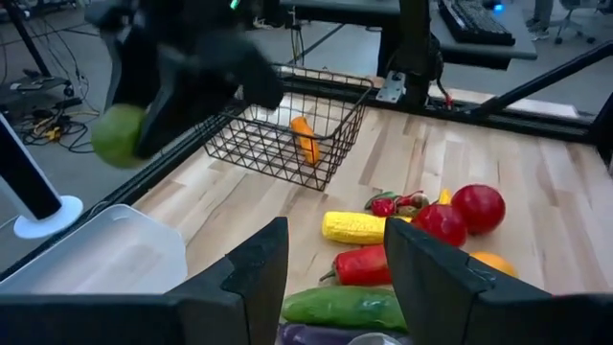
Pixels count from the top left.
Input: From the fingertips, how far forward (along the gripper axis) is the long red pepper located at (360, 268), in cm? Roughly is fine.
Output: 21
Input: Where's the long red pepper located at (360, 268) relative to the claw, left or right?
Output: right
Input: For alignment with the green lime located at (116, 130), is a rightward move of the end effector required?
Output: No
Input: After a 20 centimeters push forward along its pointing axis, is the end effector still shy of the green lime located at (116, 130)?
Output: No
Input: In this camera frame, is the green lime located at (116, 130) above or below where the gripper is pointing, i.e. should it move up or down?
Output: up
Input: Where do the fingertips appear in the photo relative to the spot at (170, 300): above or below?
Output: Above
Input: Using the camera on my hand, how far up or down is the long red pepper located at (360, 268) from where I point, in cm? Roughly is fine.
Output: down 17
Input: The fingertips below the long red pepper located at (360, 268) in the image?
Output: No
